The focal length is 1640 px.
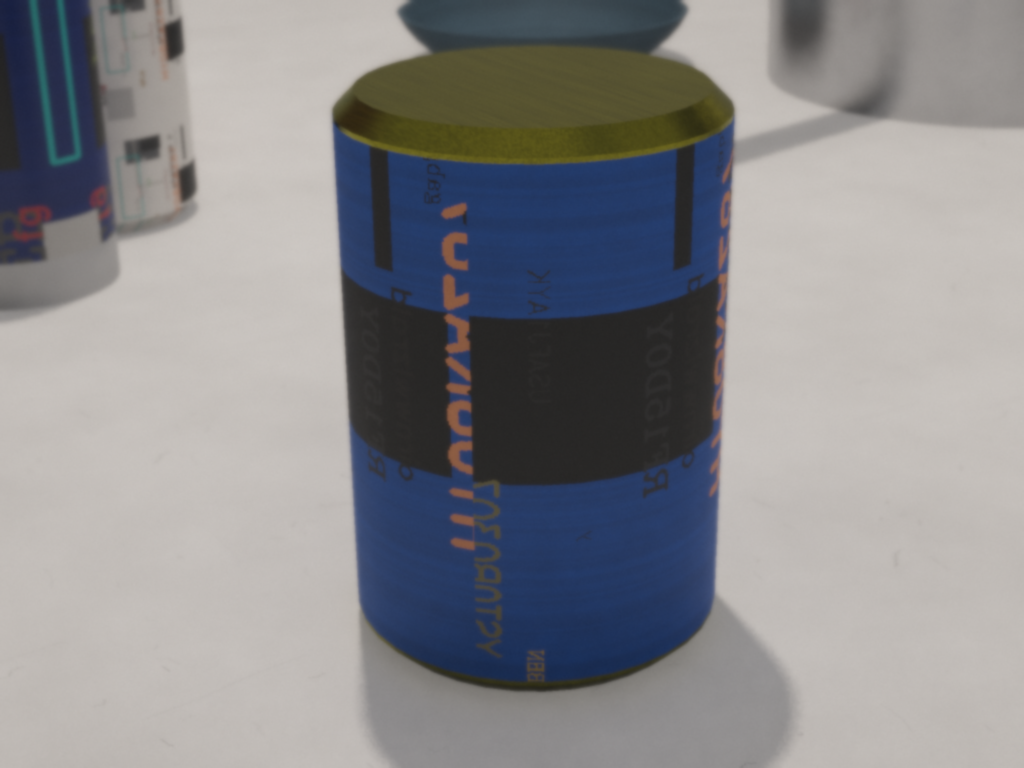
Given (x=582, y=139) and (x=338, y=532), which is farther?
(x=338, y=532)

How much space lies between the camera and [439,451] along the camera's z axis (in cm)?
29.4

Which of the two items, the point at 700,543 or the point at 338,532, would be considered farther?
the point at 338,532

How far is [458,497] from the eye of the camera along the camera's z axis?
29.6 cm

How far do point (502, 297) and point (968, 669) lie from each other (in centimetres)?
12.2

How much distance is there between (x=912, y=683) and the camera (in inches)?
12.42

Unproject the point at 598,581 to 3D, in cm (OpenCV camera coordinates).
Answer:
(1.6, 3.6, 30.2)

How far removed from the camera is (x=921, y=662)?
32.2 centimetres

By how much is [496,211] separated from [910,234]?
0.327m

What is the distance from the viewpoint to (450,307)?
0.926ft

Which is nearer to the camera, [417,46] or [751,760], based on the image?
[751,760]

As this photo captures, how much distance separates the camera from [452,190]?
0.274 meters

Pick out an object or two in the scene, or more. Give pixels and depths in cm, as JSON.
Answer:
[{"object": "bowl", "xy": [542, 23], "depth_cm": 85.7}]

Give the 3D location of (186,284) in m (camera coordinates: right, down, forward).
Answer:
(-0.105, -0.032, 0.529)

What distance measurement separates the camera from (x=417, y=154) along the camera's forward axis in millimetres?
274

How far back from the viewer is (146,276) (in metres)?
0.536

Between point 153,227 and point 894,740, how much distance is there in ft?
1.203

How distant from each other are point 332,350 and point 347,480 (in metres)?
0.085
